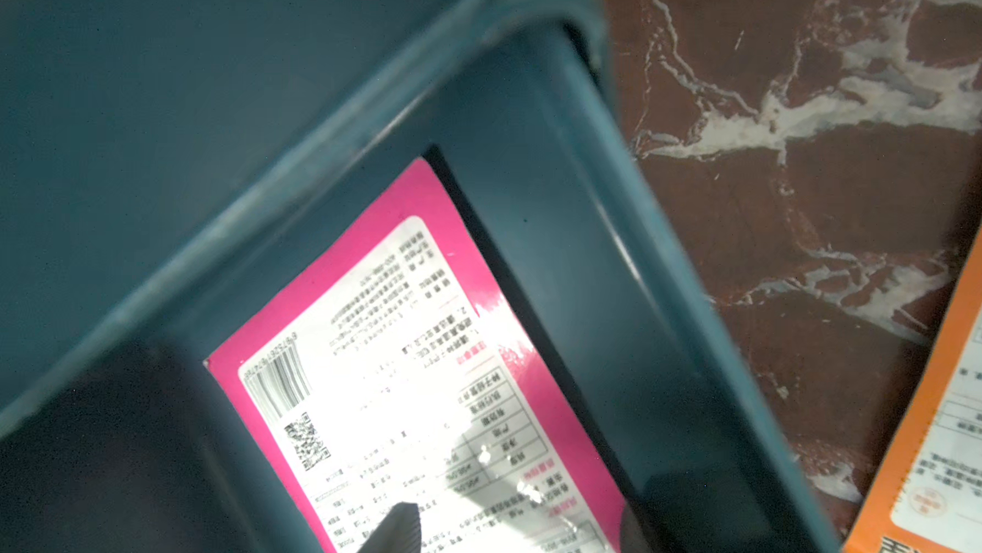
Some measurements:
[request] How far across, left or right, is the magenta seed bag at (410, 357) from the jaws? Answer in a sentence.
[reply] The TCP must translate sideways to align with the magenta seed bag at (410, 357), by 33 mm to the left.
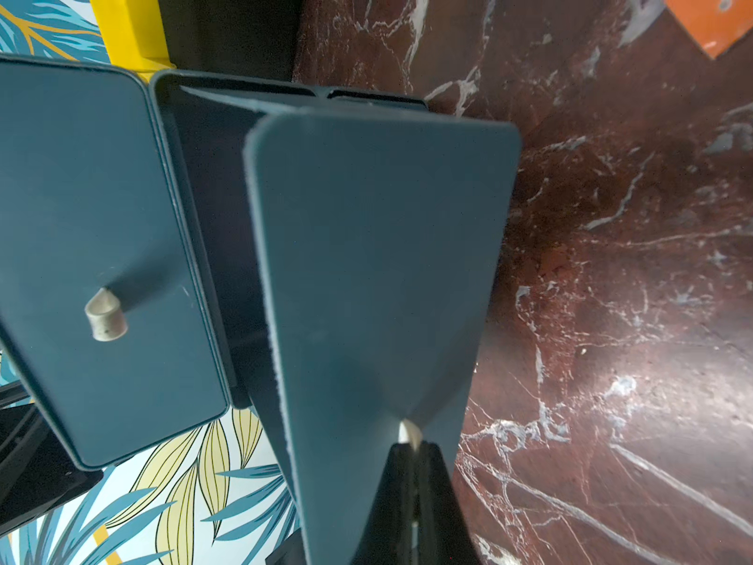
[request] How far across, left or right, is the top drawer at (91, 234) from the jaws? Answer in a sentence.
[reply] The TCP must translate sideways to align with the top drawer at (91, 234), by 141 mm to the left.
